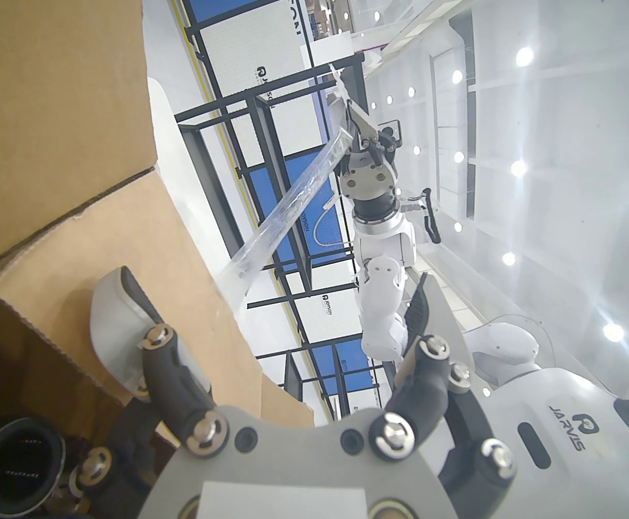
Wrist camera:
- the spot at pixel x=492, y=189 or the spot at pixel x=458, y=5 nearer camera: The spot at pixel x=458, y=5.
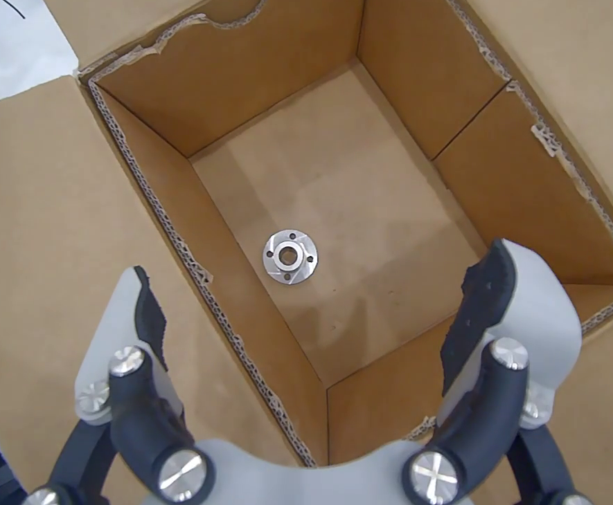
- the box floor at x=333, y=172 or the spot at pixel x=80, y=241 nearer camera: The spot at pixel x=80, y=241.
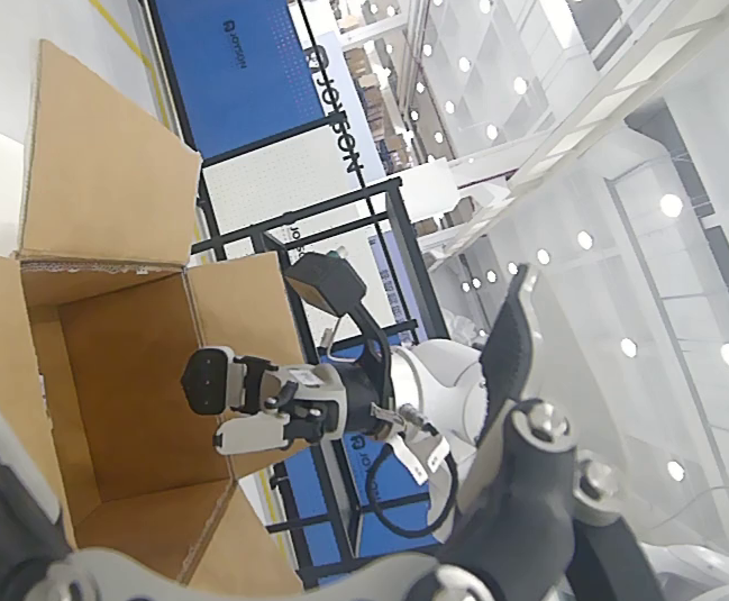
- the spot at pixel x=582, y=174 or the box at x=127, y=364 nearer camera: The box at x=127, y=364.
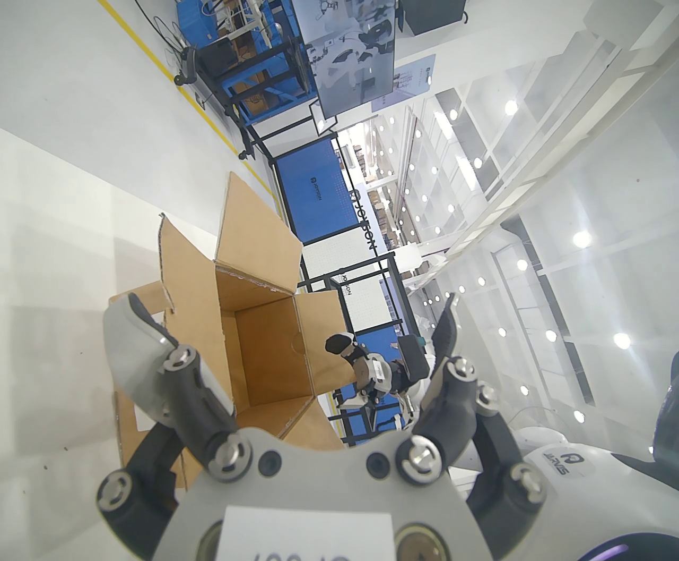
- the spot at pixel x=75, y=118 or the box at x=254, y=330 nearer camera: The box at x=254, y=330.
